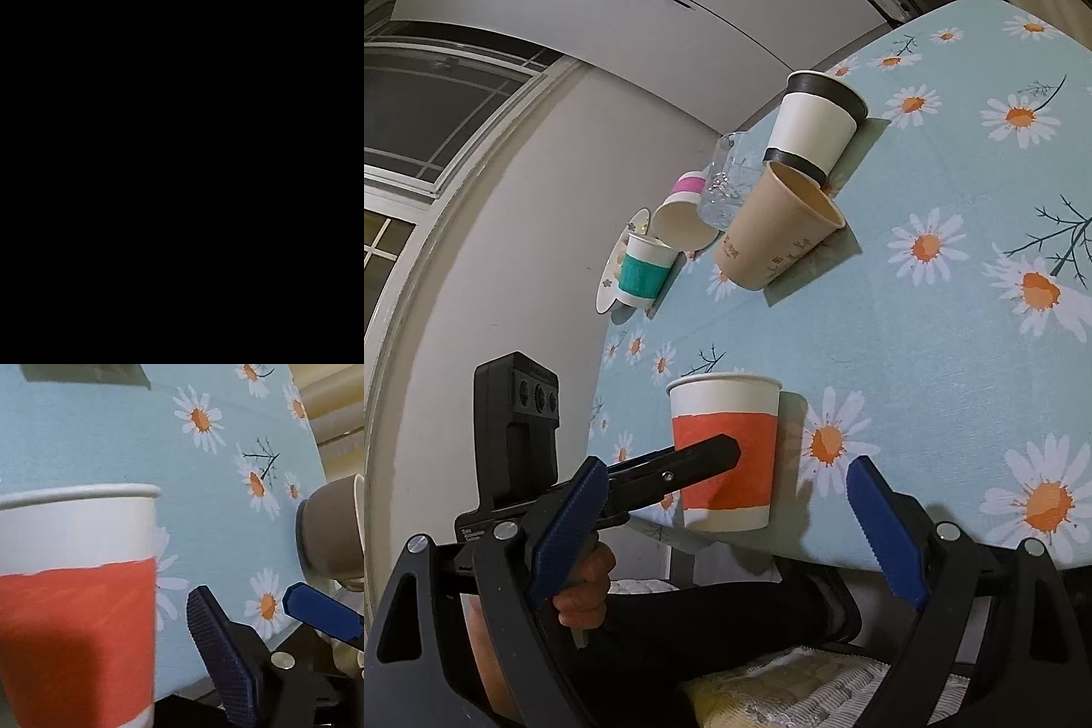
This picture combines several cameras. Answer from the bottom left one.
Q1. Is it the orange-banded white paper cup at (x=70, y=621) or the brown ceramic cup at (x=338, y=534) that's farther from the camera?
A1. the brown ceramic cup

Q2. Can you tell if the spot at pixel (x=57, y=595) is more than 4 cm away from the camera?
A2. yes

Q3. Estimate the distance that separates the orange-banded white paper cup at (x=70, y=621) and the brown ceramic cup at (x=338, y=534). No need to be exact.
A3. 26 cm

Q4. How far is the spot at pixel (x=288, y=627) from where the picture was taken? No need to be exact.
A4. 30 cm

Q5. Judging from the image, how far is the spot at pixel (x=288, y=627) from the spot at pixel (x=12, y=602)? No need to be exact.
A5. 26 cm

